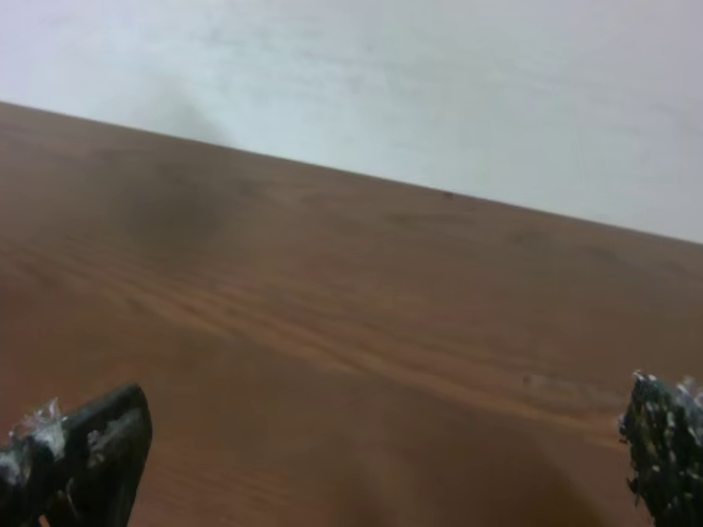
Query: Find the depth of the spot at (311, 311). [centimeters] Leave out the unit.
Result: 39.0
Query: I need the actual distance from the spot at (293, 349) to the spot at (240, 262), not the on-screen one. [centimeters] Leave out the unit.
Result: 12.6
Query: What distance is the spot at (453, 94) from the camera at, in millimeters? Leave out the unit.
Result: 553
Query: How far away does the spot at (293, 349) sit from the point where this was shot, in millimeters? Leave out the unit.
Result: 352
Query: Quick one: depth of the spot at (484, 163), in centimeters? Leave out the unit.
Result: 58.1
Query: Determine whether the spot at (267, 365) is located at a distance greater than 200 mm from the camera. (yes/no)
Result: Yes
